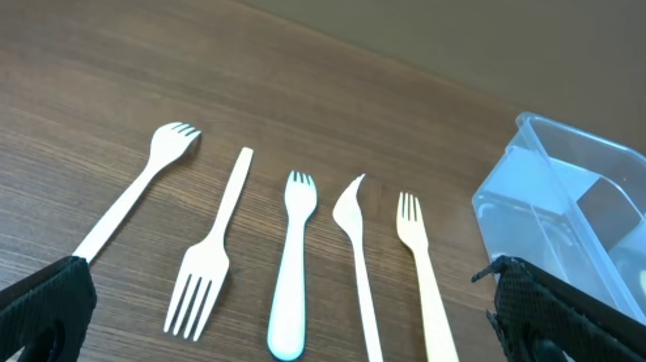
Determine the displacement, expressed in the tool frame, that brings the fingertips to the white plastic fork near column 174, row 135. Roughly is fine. Left by 4 in / down by 3 in / forward by 9 in
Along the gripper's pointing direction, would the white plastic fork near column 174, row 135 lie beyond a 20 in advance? No
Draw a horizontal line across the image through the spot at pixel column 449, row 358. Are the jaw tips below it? No
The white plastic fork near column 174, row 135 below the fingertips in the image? No
